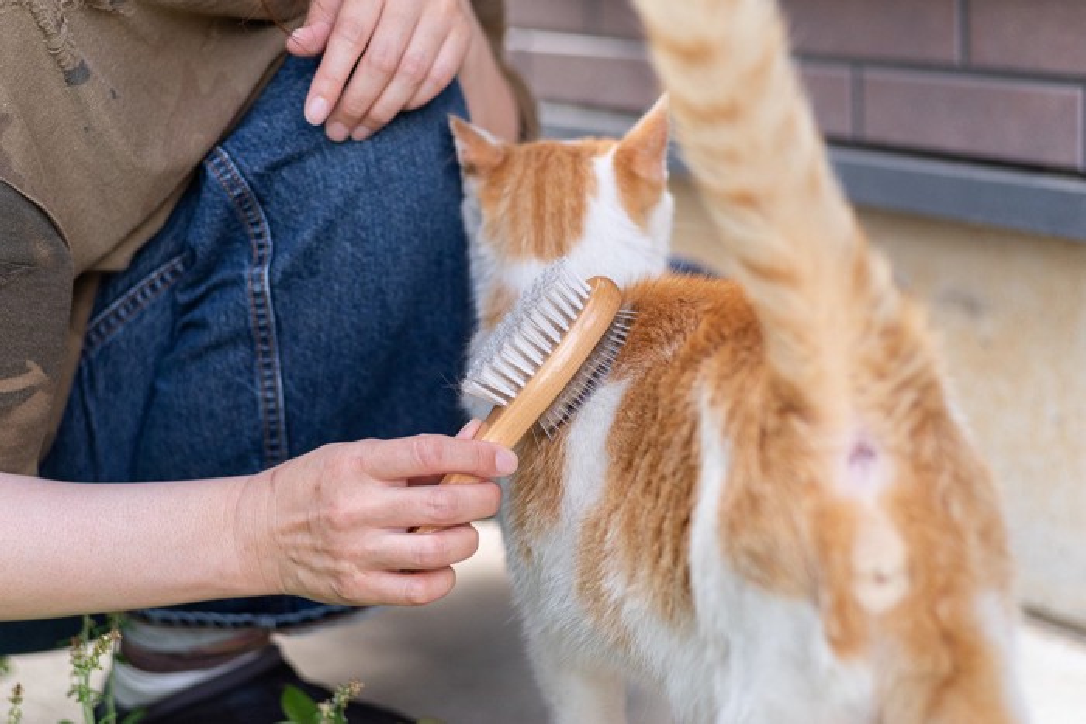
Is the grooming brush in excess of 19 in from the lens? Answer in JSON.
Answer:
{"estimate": true}
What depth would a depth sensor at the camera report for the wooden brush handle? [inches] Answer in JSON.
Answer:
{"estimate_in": 41.9}
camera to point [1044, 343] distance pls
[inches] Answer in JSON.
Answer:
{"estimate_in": 61.9}
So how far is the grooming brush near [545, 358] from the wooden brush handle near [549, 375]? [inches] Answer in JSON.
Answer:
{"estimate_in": 0.6}
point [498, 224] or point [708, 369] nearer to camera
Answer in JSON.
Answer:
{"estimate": "point [708, 369]"}
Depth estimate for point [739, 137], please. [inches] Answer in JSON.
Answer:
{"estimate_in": 36.6}
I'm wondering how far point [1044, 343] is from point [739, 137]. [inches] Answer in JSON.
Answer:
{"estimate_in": 27.9}
